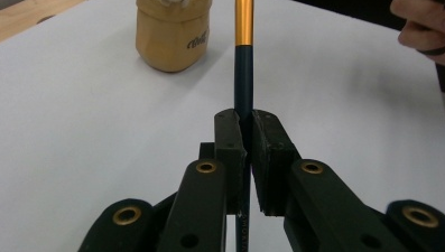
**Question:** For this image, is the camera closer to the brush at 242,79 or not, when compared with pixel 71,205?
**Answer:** Yes

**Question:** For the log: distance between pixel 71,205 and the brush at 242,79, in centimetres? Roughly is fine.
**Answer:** My estimate is 16 centimetres.

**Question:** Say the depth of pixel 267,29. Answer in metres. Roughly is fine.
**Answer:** 0.36 metres.

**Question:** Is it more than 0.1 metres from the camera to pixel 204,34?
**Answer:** Yes

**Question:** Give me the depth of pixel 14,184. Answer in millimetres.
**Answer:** 175 millimetres or so.

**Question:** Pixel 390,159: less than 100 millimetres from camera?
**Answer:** No

